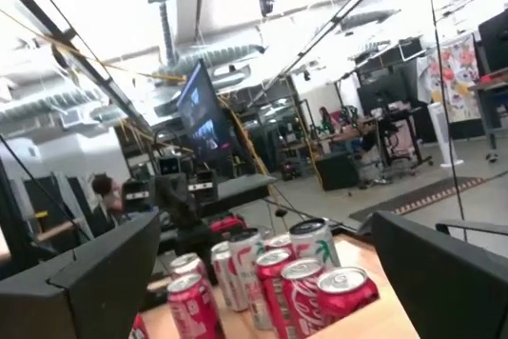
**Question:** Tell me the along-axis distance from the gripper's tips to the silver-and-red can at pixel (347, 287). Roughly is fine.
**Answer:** 6 inches in the pointing direction.

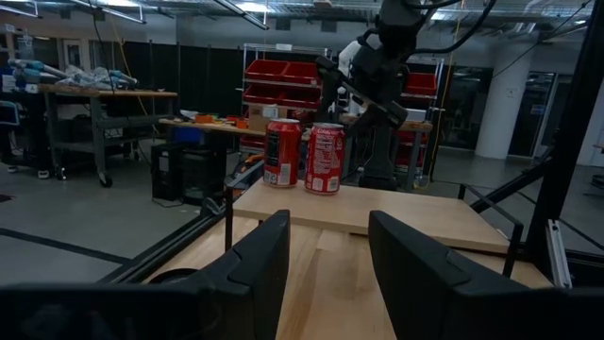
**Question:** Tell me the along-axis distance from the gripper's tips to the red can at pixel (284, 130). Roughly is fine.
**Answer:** 17 inches in the pointing direction.

